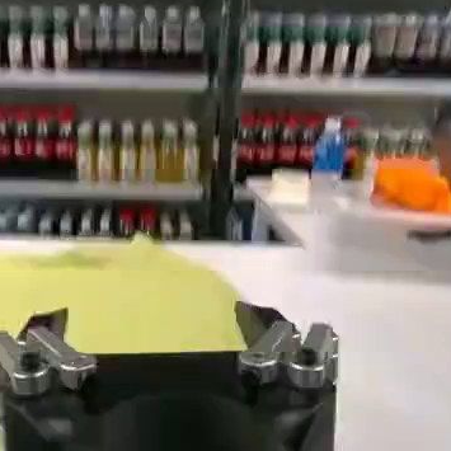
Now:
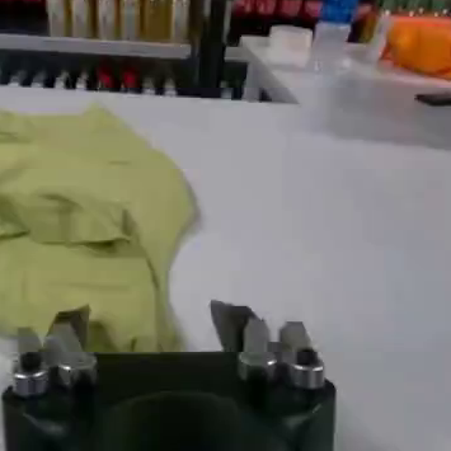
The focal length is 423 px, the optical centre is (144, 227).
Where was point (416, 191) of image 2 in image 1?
[415, 324]
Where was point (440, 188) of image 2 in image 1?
[437, 320]
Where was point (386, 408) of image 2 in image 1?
out of view
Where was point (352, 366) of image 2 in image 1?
out of view
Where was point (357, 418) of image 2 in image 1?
out of view
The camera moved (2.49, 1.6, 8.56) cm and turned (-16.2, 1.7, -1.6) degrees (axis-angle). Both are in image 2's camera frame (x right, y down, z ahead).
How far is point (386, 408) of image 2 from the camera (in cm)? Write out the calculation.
Match in image 1: out of view, so can't triangulate
Depth by eye ≈ 22.0 cm
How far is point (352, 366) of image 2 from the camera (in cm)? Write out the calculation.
Match in image 1: out of view, so can't triangulate
Depth by eye ≈ 24.1 cm
